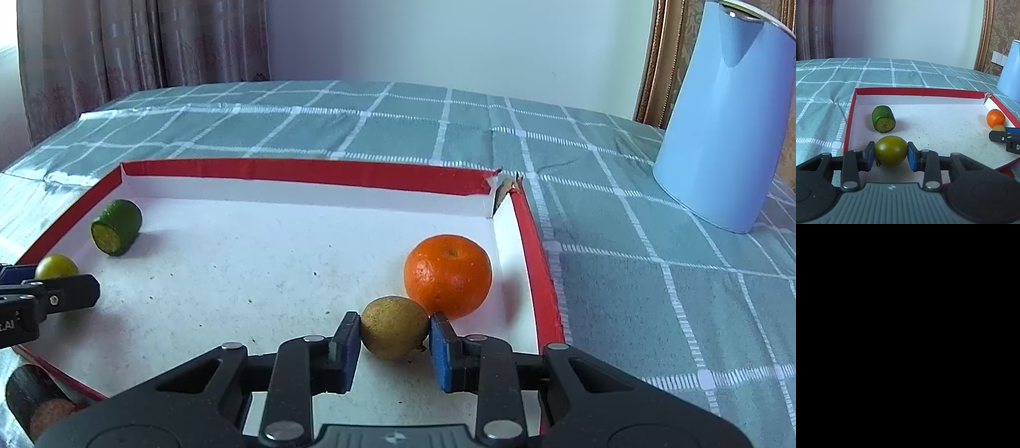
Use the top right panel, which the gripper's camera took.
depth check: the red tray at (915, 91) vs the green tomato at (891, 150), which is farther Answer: The red tray
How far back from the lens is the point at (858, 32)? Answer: Approximately 38.9 inches
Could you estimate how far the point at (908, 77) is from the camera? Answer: Approximately 16.0 inches
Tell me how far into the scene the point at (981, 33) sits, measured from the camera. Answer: Approximately 31.7 inches
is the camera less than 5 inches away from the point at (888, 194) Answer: Yes
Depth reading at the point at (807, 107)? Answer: Approximately 8.7 inches
